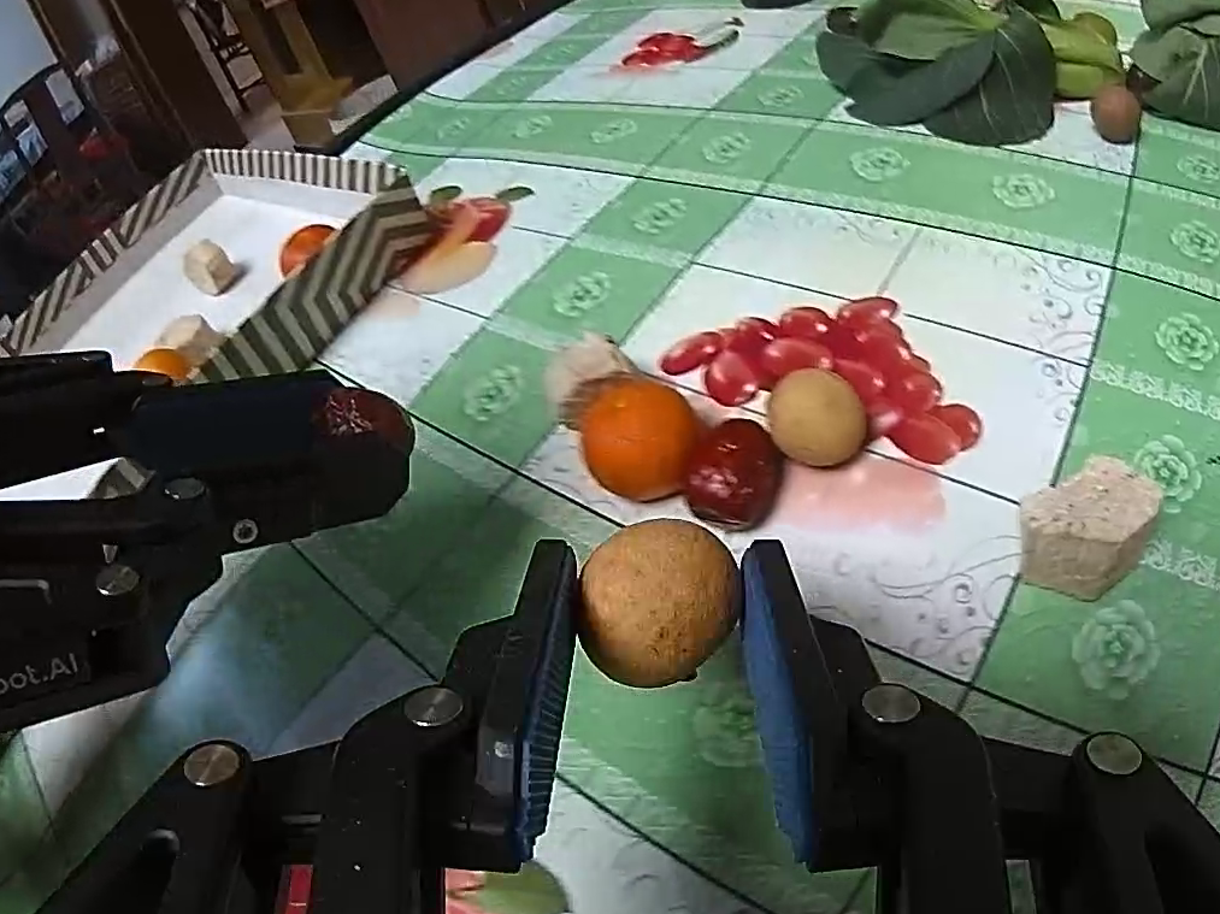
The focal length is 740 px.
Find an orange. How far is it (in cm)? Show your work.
Pixel: (641, 431)
Edges: (616, 493), (657, 382)
Size in pixels = sqrt((657 - 616)**2 + (493 - 382)**2) = 118 px
True size ~ 3.0 cm
Distance from the camera = focal length * true size / size in pixels = 740 * 3.0 / 118 = 18.8 cm
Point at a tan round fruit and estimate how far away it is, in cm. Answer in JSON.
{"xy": [661, 583], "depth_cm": 10.8}
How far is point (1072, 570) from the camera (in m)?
0.134
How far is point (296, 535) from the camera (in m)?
0.132
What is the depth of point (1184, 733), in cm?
10.9
